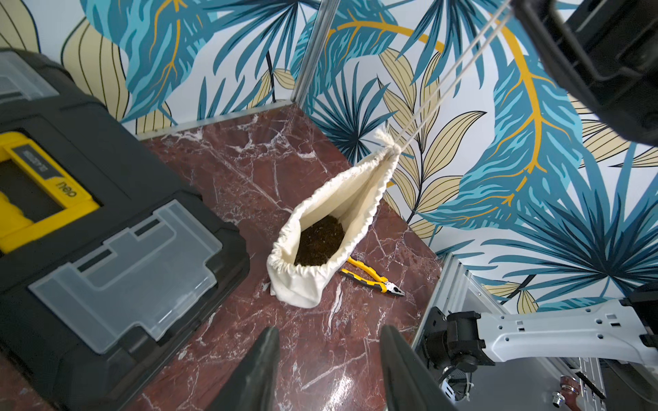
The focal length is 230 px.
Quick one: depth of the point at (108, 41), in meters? Depth: 0.381m.
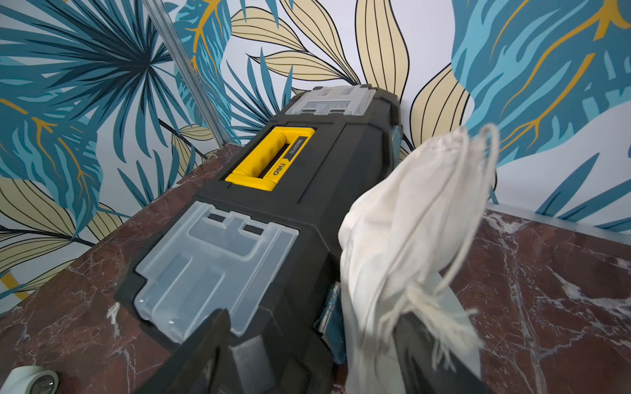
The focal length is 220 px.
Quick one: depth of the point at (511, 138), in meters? Depth: 0.330m.
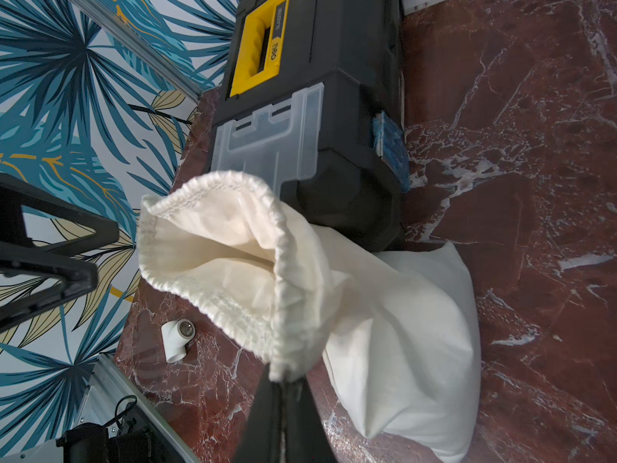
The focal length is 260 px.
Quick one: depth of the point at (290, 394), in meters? Depth: 0.077m.
